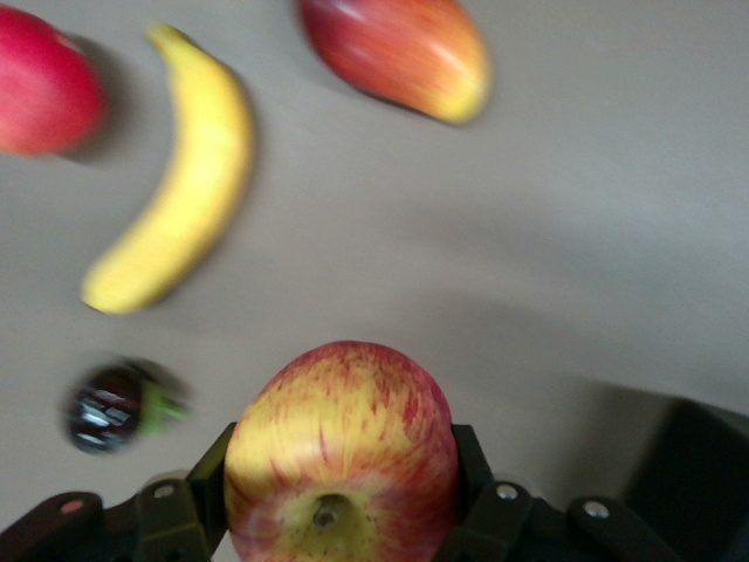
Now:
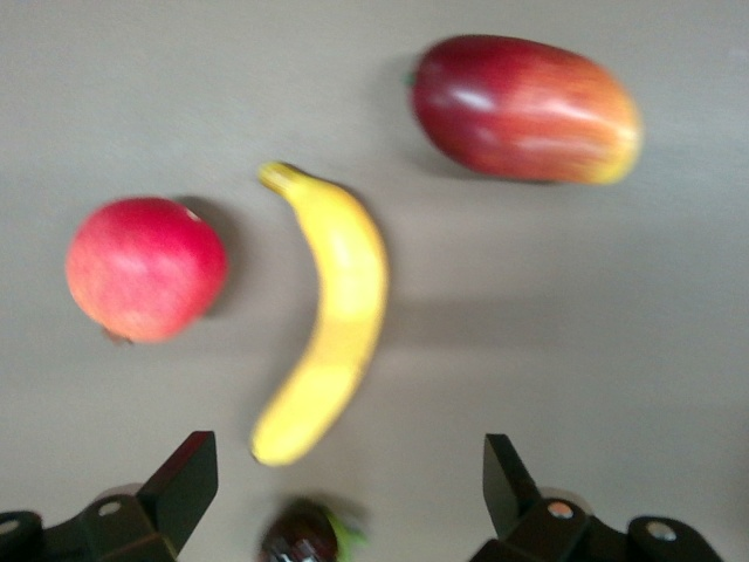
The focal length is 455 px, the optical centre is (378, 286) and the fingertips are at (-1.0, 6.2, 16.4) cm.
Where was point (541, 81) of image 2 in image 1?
out of view
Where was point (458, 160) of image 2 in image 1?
[327, 64]
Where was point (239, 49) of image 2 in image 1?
out of view
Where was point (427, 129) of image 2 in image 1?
[308, 28]
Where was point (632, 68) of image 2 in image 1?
[503, 29]
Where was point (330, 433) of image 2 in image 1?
[168, 299]
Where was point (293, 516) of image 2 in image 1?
[111, 371]
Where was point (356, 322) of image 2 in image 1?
[206, 191]
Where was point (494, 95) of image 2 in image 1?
out of view
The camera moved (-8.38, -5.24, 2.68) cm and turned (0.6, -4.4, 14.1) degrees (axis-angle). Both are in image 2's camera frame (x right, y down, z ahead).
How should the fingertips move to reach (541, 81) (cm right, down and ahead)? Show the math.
Same point in image 1: out of view, so can't triangulate
Depth by eye ≈ 20.8 cm
Right of the camera = (x - centre x) * depth / focal length = (541 - 378) * 20.8 / 455 = 7.5 cm
Down from the camera = (y - centre y) * depth / focal length = (81 - 286) * 20.8 / 455 = -9.4 cm
From the fingertips = (right, down, depth) - fingertips = (7.5, -9.4, 20.8) - (-1.0, 6.2, 16.4) = (8.5, -15.6, 4.4) cm
Would the fingertips close on that exact spot? no
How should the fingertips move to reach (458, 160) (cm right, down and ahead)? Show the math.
Same point in image 1: (327, 64)
Lens distortion: small
Corrected for the turn = (327, 64) rotated by (-0.6, 4.4, -14.1) degrees = (311, 87)
Parallax in x = 311 - 458 = -147 px
Pixels from centre = 311 - 378 = -67 px
Depth = (focal length * move right - pixels from centre * move ahead) / parallax = (455 * (-8.38) - (-67) * 2.68) / (-147) = (-3812.9 - (-179.56)) / (-147) = -3633.34 / (-147) = 24.7 cm
Right of the camera = (x - centre x) * depth / focal length = (458 - 378) * 24.7 / 455 = 4.3 cm
Down from the camera = (y - centre y) * depth / focal length = (160 - 286) * 24.7 / 455 = -6.8 cm
From the fingertips = (right, down, depth) - fingertips = (4.3, -6.8, 24.7) - (-1.0, 6.2, 16.4) = (5.3, -13.0, 8.3) cm
Would the fingertips close on that exact spot? no
